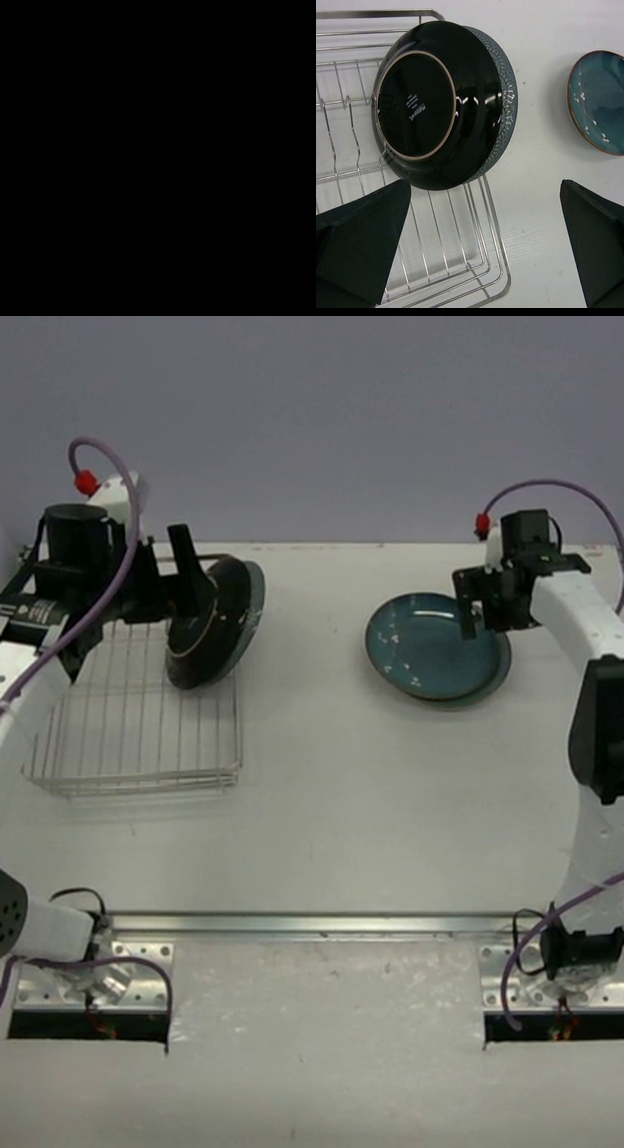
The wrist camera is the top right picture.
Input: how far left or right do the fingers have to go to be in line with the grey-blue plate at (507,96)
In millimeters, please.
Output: Around 20 millimeters right.
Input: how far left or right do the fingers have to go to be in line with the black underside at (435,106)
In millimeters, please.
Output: Around 60 millimeters left.
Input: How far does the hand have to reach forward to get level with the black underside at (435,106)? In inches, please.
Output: 5.6 inches in the pointing direction.
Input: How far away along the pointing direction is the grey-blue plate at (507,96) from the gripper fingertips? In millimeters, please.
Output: The grey-blue plate at (507,96) is 142 millimeters ahead.
